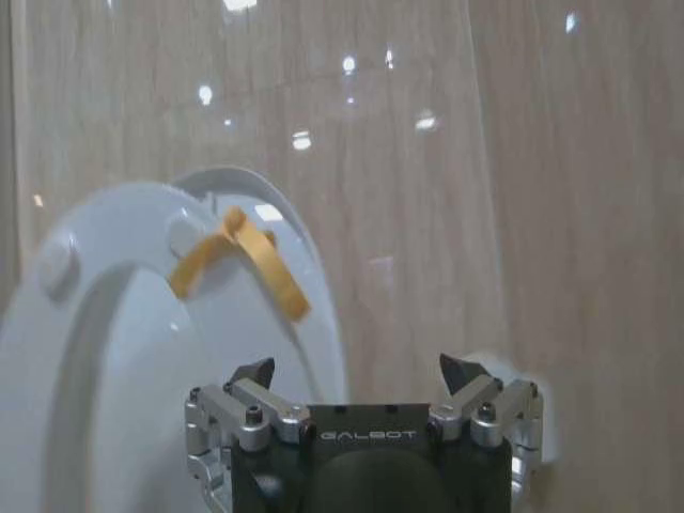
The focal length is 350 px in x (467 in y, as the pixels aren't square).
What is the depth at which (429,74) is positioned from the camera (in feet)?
2.380

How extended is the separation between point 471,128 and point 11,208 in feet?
3.384

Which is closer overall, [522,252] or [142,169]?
[522,252]

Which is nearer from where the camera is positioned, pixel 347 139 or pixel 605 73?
pixel 605 73

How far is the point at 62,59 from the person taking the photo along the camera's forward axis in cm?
80.1

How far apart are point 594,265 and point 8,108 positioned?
1184 millimetres

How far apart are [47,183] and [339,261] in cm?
69.6

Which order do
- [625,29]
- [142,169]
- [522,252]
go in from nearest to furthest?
1. [625,29]
2. [522,252]
3. [142,169]

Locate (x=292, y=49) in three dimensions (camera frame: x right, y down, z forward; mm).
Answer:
(-114, -349, 753)

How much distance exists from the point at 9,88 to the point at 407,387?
1044 mm

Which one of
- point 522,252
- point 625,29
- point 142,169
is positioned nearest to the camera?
point 625,29

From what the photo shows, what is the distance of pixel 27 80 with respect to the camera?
808 mm

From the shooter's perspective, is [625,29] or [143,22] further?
[143,22]

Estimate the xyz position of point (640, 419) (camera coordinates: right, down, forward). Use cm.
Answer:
(31.0, 12.3, 35.8)

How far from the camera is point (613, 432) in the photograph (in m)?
0.401

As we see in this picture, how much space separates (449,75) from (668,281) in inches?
20.45

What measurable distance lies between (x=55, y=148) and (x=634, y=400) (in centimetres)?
112.0

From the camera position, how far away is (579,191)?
424 mm

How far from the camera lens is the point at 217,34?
30.29 inches

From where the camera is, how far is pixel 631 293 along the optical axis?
0.355 metres

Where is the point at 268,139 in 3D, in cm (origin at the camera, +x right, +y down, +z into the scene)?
(-16.4, -19.9, 74.6)

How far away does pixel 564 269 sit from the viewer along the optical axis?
1.539 feet

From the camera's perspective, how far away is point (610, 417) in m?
0.402
